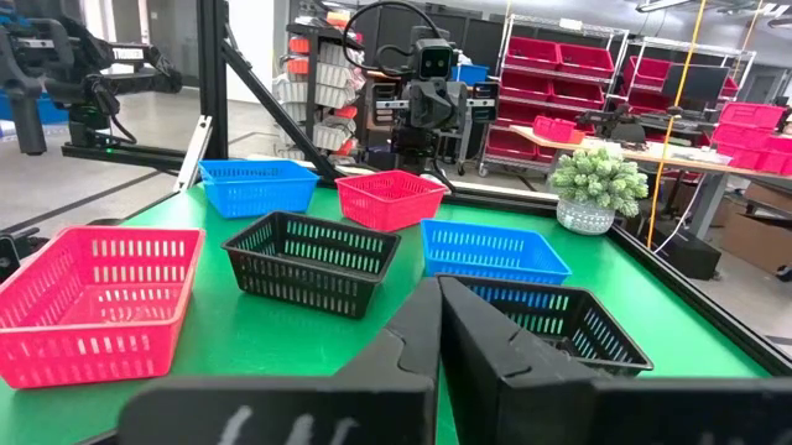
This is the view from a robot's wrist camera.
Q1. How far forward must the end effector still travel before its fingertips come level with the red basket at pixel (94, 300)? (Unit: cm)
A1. roughly 20 cm

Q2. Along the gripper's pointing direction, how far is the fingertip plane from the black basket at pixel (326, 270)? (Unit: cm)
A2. roughly 22 cm

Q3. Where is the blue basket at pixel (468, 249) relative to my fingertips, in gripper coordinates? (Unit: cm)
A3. 8 cm to the right, 14 cm down, 36 cm forward

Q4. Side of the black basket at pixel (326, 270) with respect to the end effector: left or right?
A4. left

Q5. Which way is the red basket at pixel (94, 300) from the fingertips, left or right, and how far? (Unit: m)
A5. 0.27 m to the left

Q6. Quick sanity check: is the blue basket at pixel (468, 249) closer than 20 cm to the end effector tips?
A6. nope

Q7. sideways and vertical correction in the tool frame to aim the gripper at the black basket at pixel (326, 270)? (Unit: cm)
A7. 7 cm to the left, 10 cm down

